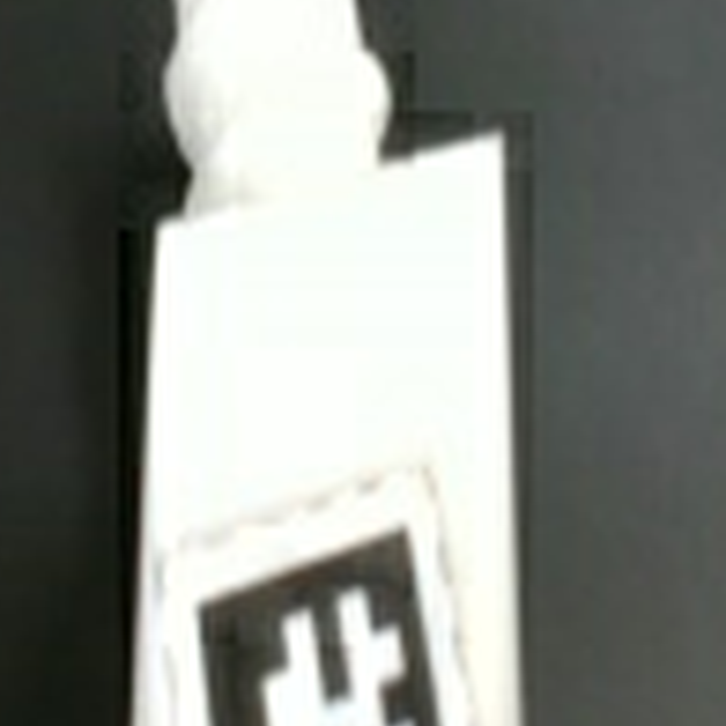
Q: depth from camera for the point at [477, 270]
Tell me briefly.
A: Its depth is about 115 millimeters.
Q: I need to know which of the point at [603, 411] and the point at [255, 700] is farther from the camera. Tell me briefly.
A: Farther: the point at [603, 411]
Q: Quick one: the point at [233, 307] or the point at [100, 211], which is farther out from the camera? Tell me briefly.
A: I'd go with the point at [100, 211].
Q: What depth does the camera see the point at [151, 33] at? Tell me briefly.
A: Somewhere near 152 millimeters.
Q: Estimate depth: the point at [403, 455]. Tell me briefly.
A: About 110 millimeters from the camera.
